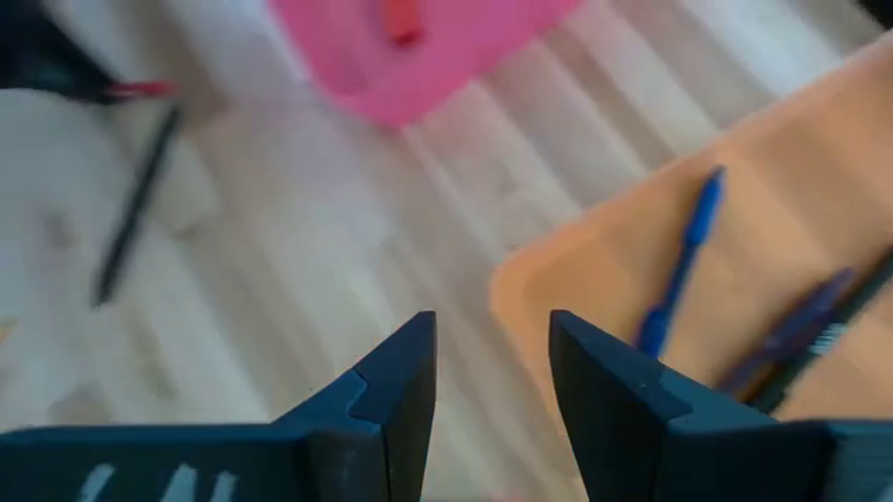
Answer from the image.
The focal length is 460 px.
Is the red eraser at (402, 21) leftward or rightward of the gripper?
Left, as far as I can tell.

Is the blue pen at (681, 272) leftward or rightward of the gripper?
Right, as far as I can tell.

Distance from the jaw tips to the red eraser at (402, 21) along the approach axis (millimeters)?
Looks like 214 mm.

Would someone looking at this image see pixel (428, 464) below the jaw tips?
Yes.

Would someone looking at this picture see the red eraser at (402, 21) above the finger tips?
Yes.

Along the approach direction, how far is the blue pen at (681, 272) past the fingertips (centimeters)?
It's 12.8 cm.

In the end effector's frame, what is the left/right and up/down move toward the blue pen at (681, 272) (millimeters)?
Go 110 mm right and 40 mm down.

